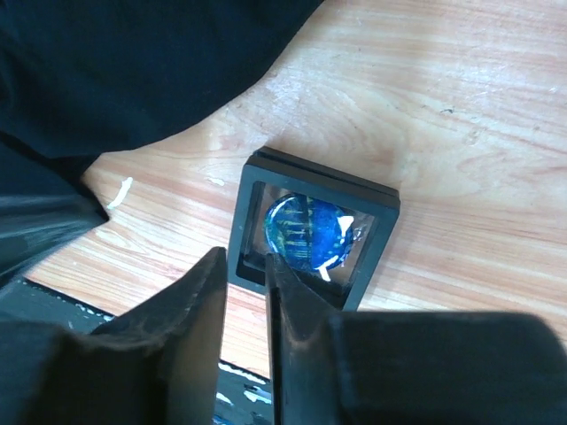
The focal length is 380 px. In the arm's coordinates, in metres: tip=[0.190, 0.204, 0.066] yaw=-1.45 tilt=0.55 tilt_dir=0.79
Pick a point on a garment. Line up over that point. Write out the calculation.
Garment: pixel (41, 84)
Spot straight below the gripper: (276, 215)
Error right in the image ≈ -0.119 m
Error up in the image ≈ 0.058 m
Image right, in the arm's axes = (cos(yaw), sin(yaw)) = (cos(-1.45), sin(-1.45)) = (0.121, -0.993)
Image up, in the arm's axes = (-sin(yaw), cos(yaw)) = (0.993, 0.121)
Move = error right × image right + error up × image up = -0.119 × (0.121, -0.993) + 0.058 × (0.993, 0.121) = (0.043, 0.125) m
Target = tip + move = (0.190, 0.204) + (0.043, 0.125) = (0.233, 0.329) m
Distance to move = √(0.043² + 0.125²) = 0.132 m
Lined up to begin with (within 0.02 m)? 0.132 ≥ 0.02, so no
